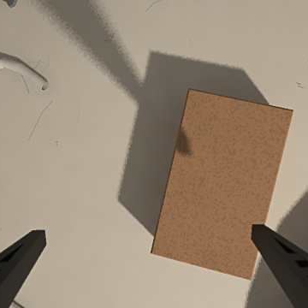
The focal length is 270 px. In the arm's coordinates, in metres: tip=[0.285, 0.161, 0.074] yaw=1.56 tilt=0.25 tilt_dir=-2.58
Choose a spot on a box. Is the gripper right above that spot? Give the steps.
Box: at (221, 181)
Where the gripper would land: (163, 203)
Error right in the picture ≈ 0.028 m
Error up in the picture ≈ 0.014 m
Picture right, in the arm's axes = (cos(yaw), sin(yaw)) = (cos(1.56), sin(1.56)) = (0.011, 1.000)
Picture up, in the arm's axes = (-sin(yaw), cos(yaw)) = (-1.000, 0.011)
Move = error right · picture right + error up · picture up = 0.028 · (0.011, 1.000) + 0.014 · (-1.000, 0.011) = (-0.014, 0.028) m
New position = tip + move = (0.285, 0.161) + (-0.014, 0.028) = (0.271, 0.189) m
Length of the move = √((-0.014)² + 0.028²) = 0.031 m
Lined up (within 0.02 m)? 0.031 ≥ 0.02, so no
